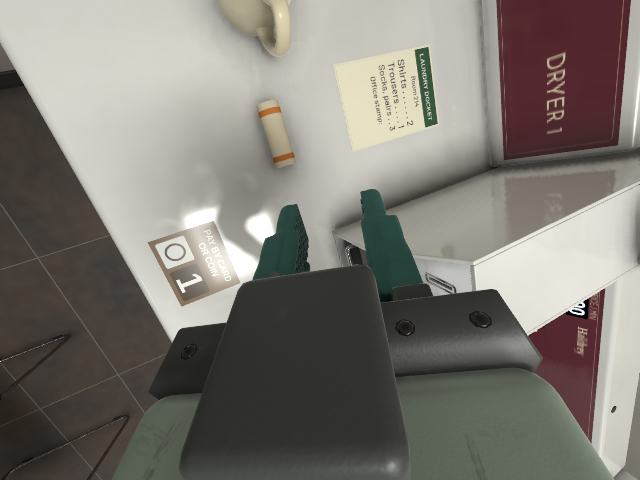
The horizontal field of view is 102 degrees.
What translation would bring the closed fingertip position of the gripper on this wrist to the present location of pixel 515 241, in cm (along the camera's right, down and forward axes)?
(14.9, 1.5, 4.9)

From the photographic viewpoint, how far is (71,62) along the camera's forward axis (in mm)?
241

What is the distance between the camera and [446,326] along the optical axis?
6.3cm

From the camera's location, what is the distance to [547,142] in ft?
1.196

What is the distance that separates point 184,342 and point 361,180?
324 mm

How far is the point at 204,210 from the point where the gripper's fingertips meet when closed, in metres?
0.208

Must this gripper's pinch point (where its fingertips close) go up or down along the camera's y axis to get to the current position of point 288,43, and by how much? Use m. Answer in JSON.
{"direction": "up", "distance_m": 0.164}

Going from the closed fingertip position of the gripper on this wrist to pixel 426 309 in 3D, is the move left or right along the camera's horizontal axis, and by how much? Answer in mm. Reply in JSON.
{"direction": "right", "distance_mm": 20}

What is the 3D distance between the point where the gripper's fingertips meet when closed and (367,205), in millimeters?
30

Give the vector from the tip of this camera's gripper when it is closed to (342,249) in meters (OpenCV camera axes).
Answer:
(0.025, 0.028, 0.213)

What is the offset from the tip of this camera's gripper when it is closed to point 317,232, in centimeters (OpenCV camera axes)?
(-1.1, 0.4, 20.2)

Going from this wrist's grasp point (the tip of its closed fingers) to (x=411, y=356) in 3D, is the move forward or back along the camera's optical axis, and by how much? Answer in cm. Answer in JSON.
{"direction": "back", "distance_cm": 9.8}

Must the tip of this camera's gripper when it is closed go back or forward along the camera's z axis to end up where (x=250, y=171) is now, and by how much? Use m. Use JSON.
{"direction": "forward", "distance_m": 0.156}

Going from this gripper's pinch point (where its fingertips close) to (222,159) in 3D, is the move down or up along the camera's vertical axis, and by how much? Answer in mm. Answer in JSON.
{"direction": "up", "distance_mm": 79}

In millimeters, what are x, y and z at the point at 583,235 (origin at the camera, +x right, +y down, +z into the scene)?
(239, -4, 235)

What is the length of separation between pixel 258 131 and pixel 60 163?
1109mm

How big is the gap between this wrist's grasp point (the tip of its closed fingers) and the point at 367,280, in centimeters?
10.8

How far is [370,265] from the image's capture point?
0.101 metres

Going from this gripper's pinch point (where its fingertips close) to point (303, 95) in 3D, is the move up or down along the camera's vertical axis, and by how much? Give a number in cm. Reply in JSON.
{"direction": "up", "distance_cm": 16.1}

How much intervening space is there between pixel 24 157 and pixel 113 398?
3.510 ft
